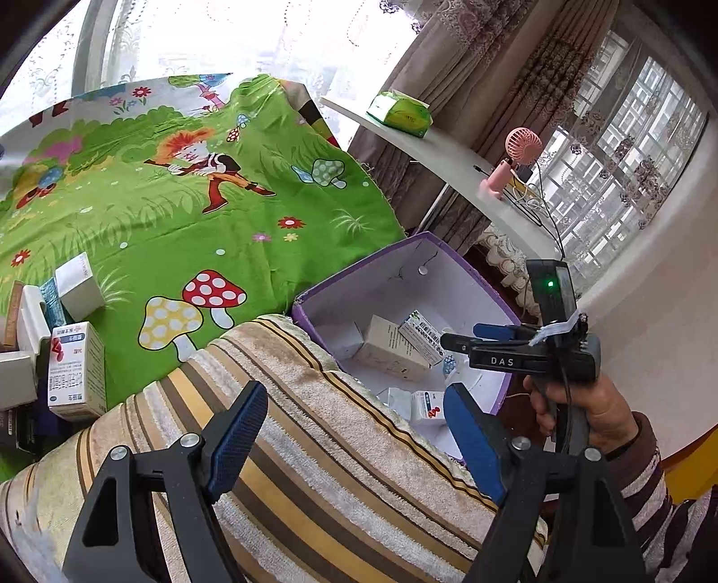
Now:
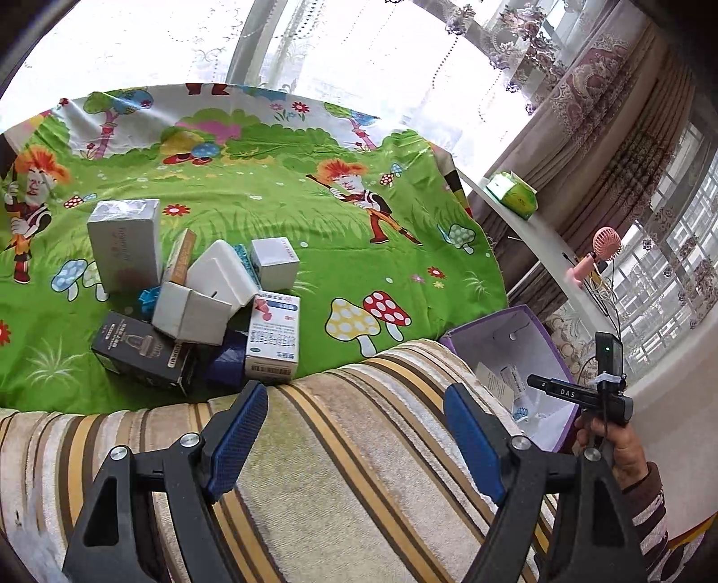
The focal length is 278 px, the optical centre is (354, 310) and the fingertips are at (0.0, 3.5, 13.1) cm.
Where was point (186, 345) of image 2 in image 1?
[14, 410]
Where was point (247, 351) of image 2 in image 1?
[48, 402]
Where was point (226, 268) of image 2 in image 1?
[26, 316]
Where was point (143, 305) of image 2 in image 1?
out of view
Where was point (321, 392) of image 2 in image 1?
[99, 436]
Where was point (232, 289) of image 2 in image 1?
[29, 338]
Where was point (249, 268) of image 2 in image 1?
[56, 303]
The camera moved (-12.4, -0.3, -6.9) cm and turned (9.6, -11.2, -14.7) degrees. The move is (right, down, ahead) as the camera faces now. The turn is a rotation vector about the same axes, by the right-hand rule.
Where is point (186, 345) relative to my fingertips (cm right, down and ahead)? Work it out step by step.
In image 1: (14, 410)
Lens distortion: too large to triangulate
Depth ≈ 17.4 cm
Right of the camera ≈ -12.1 cm
Down from the camera ≈ 2.6 cm
Offset = (right, down, depth) - fingertips = (-12.1, 2.6, 17.4) - (0.0, 3.5, 13.1) = (-12.1, -0.9, 4.3) cm
Between the fingers? no
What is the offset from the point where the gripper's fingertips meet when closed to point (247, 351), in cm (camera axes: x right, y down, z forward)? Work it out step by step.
In image 1: (48, 402)
Lens distortion: too large to triangulate
Depth ≈ 19.1 cm
Right of the camera ≈ -7.8 cm
Down from the camera ≈ 3.0 cm
Offset = (right, down, depth) - fingertips = (-7.8, 3.0, 19.1) - (0.0, 3.5, 13.1) = (-7.8, -0.5, 6.0) cm
Between the fingers? no
